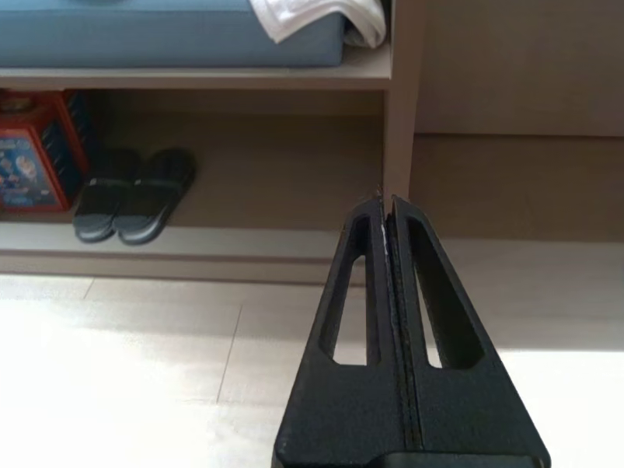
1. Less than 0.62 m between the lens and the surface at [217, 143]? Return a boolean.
false
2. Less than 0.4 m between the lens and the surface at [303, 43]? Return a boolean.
false
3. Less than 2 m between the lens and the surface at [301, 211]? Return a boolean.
true
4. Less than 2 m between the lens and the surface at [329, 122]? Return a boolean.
true
